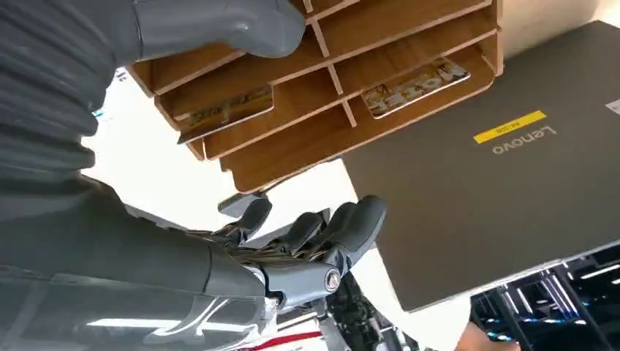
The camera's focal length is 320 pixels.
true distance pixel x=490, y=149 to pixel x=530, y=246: 11.2cm
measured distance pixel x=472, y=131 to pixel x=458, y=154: 3.7cm
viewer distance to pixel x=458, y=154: 33.9cm
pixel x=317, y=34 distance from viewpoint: 17.4cm
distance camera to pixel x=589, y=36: 37.6cm
